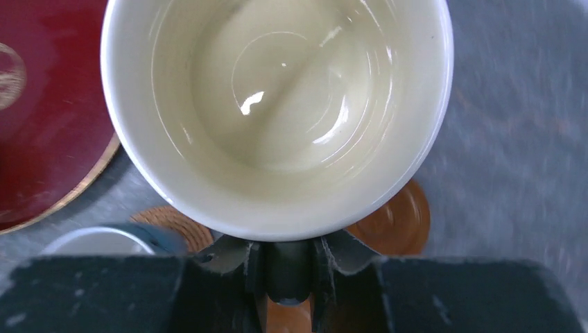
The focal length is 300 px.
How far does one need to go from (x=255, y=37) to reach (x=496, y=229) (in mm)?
324

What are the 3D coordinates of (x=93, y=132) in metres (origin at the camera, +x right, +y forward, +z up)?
(-0.191, 0.285, 0.033)

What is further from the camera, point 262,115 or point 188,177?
point 262,115

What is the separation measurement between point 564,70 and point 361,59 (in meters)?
0.36

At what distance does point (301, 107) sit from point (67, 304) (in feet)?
0.33

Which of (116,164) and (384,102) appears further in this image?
(116,164)

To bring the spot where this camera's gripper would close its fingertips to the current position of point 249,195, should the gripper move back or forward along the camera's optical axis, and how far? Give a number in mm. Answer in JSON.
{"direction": "back", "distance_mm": 52}

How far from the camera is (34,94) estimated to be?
284 mm

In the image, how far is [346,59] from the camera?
11.6cm

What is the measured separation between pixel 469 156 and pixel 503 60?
114 mm

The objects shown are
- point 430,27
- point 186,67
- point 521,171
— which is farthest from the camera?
point 521,171

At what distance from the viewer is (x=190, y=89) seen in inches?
4.40

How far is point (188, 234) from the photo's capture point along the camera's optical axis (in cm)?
28.6

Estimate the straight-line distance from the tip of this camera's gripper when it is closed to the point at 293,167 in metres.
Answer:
0.04

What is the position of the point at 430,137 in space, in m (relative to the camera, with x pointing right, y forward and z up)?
(0.040, 0.086, 0.009)

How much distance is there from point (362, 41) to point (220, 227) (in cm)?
8.2

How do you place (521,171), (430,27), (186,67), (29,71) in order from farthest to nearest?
(521,171), (29,71), (186,67), (430,27)

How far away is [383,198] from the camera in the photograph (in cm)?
8.8

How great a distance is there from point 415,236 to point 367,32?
9.54 inches

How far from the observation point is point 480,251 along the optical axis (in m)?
0.31

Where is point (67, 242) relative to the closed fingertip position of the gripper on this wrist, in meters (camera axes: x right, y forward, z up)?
(-0.133, 0.029, -0.028)

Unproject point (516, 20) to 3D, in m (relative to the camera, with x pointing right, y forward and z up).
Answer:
(0.248, 0.328, 0.162)

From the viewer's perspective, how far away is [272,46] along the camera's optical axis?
119mm

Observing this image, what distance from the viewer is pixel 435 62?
0.283 ft

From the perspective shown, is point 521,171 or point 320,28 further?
point 521,171

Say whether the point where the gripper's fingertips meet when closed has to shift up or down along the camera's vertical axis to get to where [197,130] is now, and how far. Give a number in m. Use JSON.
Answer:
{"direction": "up", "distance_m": 0.031}

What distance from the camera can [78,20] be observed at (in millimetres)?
290
